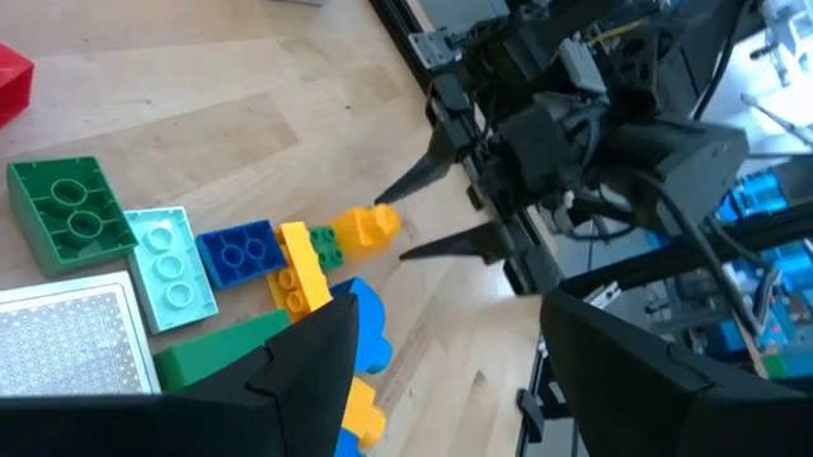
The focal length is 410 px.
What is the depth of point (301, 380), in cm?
6.7
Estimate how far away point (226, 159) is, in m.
0.281
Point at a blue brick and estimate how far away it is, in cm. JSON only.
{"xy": [241, 253], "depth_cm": 23.8}
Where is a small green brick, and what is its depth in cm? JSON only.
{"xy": [323, 235], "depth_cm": 29.2}
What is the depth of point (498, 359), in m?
0.466
